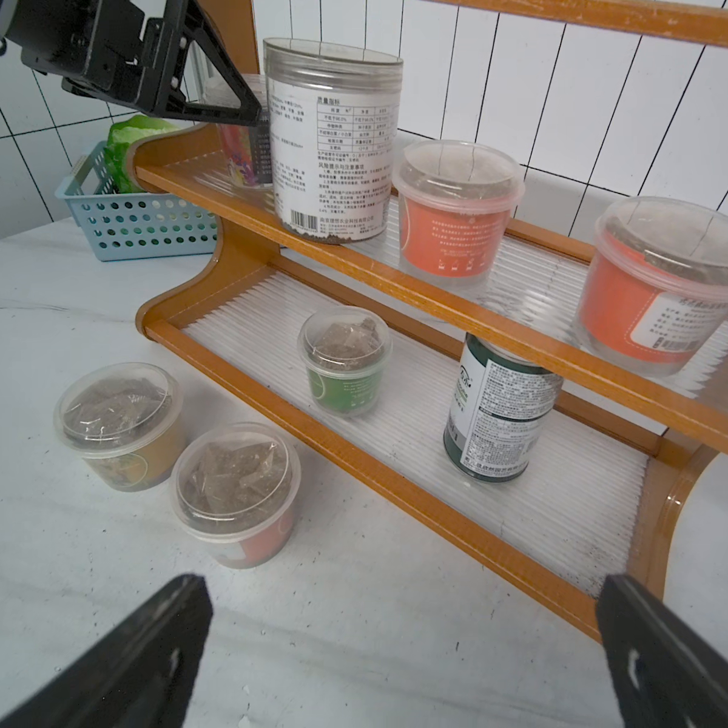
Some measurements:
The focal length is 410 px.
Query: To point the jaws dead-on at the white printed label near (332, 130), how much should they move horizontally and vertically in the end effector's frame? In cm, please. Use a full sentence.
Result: Aligning the claw with the white printed label near (332, 130) in gripper coordinates takes 4.6cm to the left and 9.6cm up.
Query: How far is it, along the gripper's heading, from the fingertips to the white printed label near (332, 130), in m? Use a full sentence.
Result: To be level with the white printed label near (332, 130), the gripper must still advance 0.210m.
